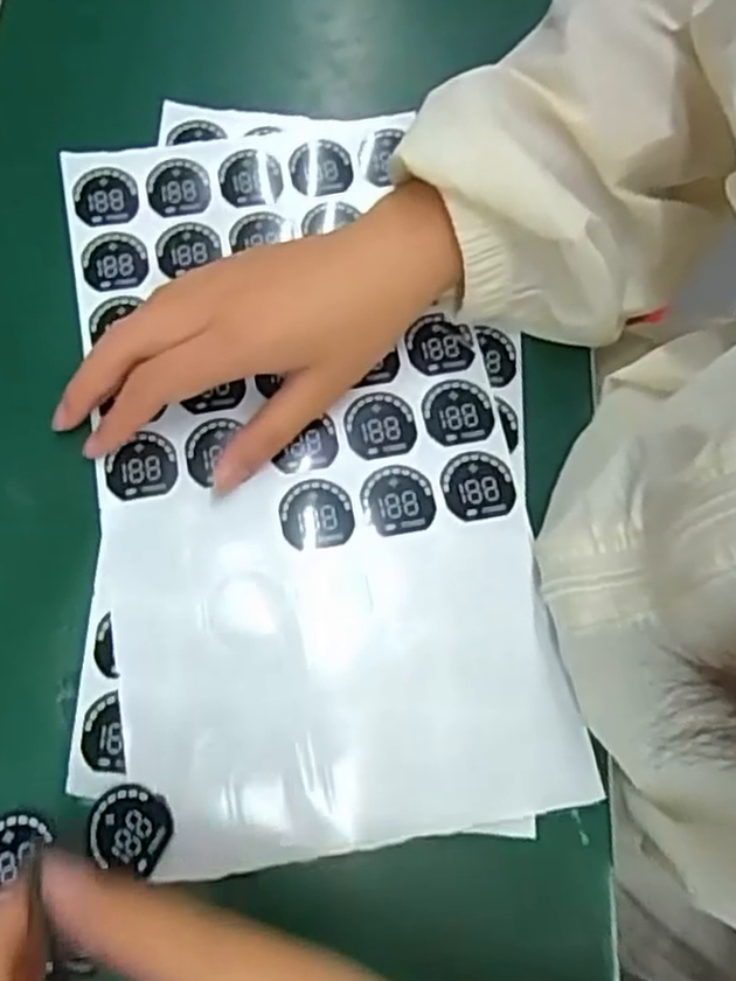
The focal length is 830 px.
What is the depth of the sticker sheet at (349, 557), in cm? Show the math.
Edge pixels: (329, 120), (329, 857)
Actual span: about 30.7 cm
Apparent span = 857 - 120 = 737 px
Depth = focal length * actual span / apparent span = 830 * 30.7 / 737 = 34.6 cm
